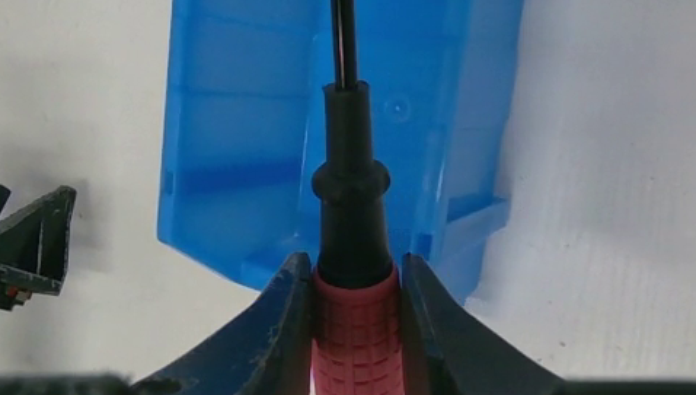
[request] Can you tell how far the spot at column 3, row 5 is from the camera, in inches? Leave out the unit.
[reply] 21.9
[request] Say the depth of the spot at column 409, row 34. Answer in inches. Leave out the unit.
[reply] 14.3
[request] Estimate the true distance between the spot at column 303, row 172 and the spot at column 259, row 389. Answer in inches. Leave out the unit.
[reply] 13.2
[request] Which one's further back, the spot at column 259, row 389 or the spot at column 520, row 146?
[reply] spot at column 520, row 146
[request] Of the spot at column 303, row 172 and the spot at column 366, row 178, which one is farther from the camera?
[reply] spot at column 303, row 172
[request] What is the distance between the camera and the spot at column 587, row 44, in inches? Leave out the unit.
[reply] 12.4
[request] Between the spot at column 3, row 5 and the spot at column 366, row 178, how far is it, in inches? Leave out the unit.
[reply] 21.6
